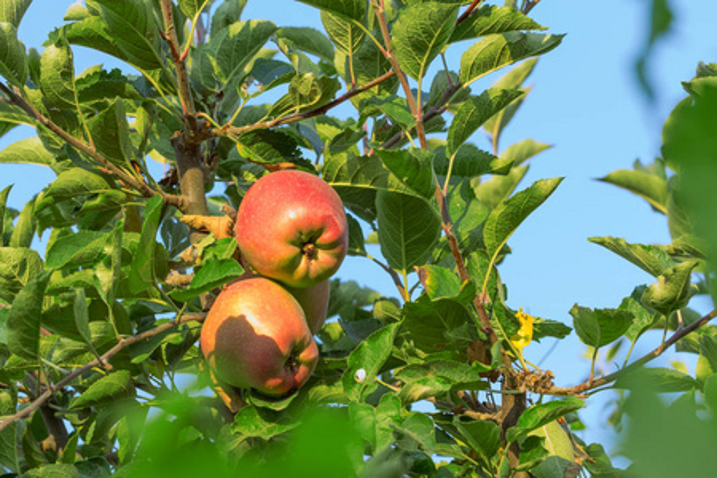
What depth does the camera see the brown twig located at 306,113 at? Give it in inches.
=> 32.7 in
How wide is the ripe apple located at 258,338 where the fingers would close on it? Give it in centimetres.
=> 7.7 cm
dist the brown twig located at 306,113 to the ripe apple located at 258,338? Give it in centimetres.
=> 17.9 cm
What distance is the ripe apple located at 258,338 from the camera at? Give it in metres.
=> 0.737 m
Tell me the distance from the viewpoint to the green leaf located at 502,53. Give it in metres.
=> 0.799 m
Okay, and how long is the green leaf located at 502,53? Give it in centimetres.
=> 7.3 cm
